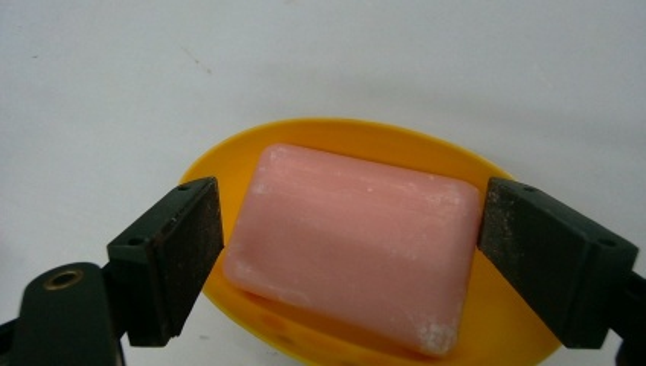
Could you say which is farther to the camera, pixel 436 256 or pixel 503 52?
pixel 503 52

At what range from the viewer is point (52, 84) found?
0.245 meters

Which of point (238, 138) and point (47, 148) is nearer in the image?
point (238, 138)

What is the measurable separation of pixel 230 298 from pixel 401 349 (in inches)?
2.15

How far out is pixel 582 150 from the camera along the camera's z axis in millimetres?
147

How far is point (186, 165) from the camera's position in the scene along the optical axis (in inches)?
7.68

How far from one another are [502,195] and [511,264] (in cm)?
1.7

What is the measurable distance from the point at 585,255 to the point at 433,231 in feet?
0.129

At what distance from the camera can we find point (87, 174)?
21.2 centimetres

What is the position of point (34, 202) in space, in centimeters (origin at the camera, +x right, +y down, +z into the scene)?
(-18.9, 1.3, 21.6)

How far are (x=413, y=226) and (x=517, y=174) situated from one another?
8.1cm

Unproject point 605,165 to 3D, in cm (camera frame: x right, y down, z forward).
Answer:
(12.3, -0.7, 14.3)

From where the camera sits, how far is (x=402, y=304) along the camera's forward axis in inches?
3.71

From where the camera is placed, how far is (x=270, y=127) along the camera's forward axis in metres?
0.124

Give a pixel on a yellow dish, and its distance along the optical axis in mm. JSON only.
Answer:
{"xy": [366, 128], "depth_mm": 115}

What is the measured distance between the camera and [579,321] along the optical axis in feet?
0.215

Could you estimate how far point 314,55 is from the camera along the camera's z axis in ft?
0.647

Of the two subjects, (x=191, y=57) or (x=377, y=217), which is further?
(x=191, y=57)
